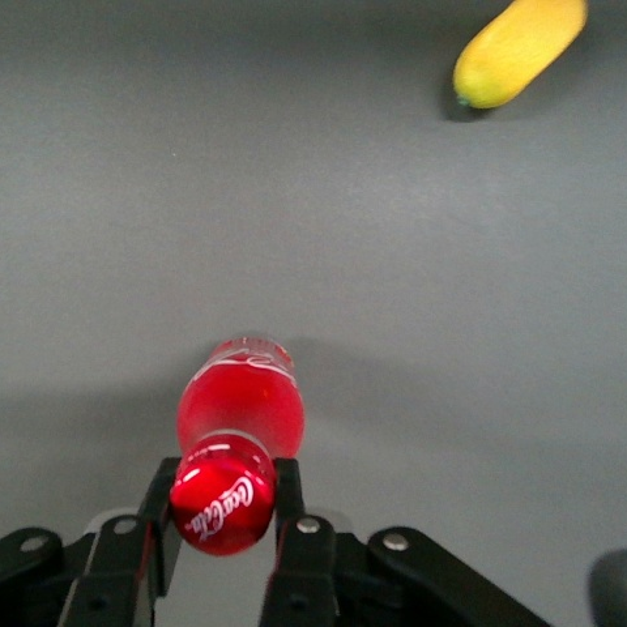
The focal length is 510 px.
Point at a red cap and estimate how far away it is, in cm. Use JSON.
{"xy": [226, 477], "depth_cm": 12.5}
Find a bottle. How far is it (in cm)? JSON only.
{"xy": [241, 405], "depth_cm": 17.7}
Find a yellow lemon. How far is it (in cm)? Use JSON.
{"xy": [533, 32], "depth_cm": 29.0}
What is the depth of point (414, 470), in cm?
36.0
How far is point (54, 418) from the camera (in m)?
0.36
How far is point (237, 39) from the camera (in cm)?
34.3
